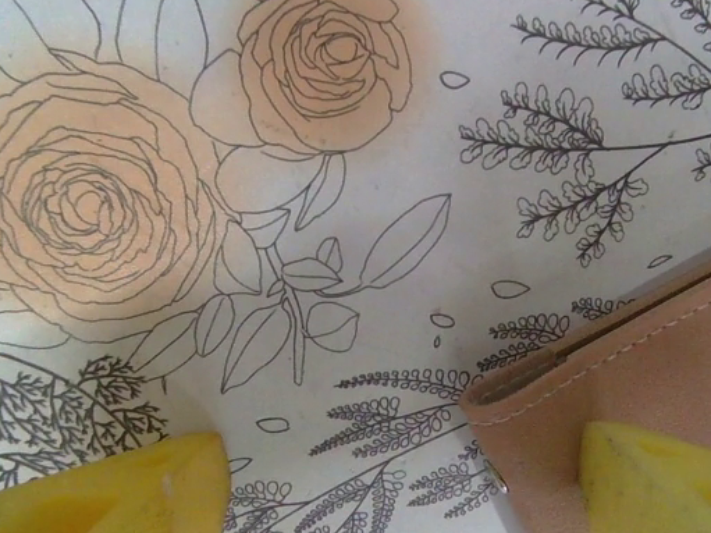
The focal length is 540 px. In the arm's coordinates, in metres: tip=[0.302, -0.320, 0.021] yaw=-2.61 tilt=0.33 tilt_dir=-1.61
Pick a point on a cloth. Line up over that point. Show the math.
Cloth: pixel (611, 4)
Spot straight below the gripper: (397, 438)
Gap right in the image ~ 0.036 m
Gap up in the image ~ 0.075 m
Image right, in the arm's axes = (cos(yaw), sin(yaw)) = (cos(-2.61), sin(-2.61)) = (-0.862, -0.507)
Image up, in the arm's axes = (-sin(yaw), cos(yaw)) = (0.507, -0.862)
Move = gap right * image right + gap up * image up = 0.036 * (-0.862, -0.507) + 0.075 * (0.507, -0.862) = (0.007, -0.083) m
Target = tip + move = (0.302, -0.320) + (0.007, -0.083) = (0.309, -0.403) m
Length of the move = sqrt(0.007**2 + (-0.083)**2) = 0.083 m
Lined up before the move (within 0.02 m)? 0.083 >= 0.02, so no
